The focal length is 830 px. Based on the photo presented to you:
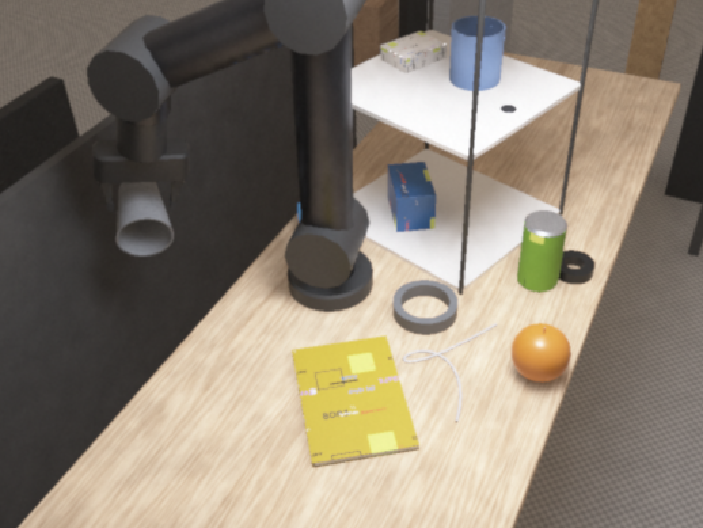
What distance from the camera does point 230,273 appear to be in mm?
1902

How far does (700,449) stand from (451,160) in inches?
40.92

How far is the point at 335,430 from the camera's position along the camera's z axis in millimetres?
1113

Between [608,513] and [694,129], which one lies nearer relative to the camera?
[608,513]

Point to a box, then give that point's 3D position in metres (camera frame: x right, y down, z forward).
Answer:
(411, 196), at (0.103, -0.115, 1.405)

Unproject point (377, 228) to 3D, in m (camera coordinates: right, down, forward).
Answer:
(0.047, -0.062, 1.458)

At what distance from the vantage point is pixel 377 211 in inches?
58.98

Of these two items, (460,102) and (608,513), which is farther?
(608,513)

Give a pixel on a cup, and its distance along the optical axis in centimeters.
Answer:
[143,231], 139.5 centimeters

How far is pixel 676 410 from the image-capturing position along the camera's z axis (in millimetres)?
2144

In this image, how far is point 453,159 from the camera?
5.373ft

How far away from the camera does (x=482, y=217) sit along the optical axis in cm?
147.3

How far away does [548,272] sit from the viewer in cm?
129.6

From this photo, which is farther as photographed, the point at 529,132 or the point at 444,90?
the point at 529,132

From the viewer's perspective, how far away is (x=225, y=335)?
127.4 centimetres

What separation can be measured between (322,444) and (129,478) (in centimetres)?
25.4

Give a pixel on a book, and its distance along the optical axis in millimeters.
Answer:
(353, 402), 1151 millimeters

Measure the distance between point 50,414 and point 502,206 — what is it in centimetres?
88.2

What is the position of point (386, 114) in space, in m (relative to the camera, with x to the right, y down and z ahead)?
(0.053, -0.228, 1.266)

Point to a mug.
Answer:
(466, 52)

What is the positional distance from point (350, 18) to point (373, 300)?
1.562 feet
